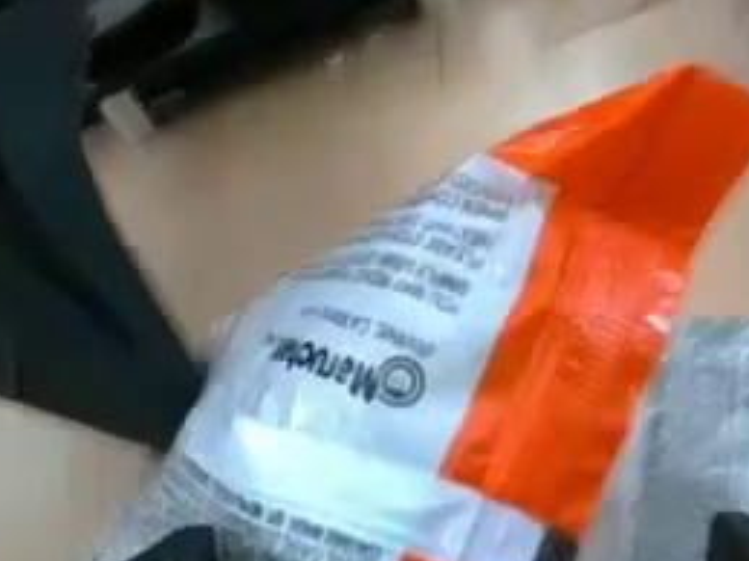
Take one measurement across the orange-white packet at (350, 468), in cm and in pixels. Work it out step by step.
Actual span ≈ 4.7 cm
Opposite edges: (199, 405), (553, 554)
Span in the image = sqrt((553 - 199)^2 + (554 - 405)^2) = 384 px
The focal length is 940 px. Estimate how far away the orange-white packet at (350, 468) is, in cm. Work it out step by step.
Distance = focal length * actual span / span in the image = 940 * 4.7 / 384 = 11.5 cm
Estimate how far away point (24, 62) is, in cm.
15.6
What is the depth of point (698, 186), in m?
0.115
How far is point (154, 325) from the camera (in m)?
0.166
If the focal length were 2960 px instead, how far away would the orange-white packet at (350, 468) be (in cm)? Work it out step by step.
Distance = focal length * actual span / span in the image = 2960 * 4.7 / 384 = 36.2 cm
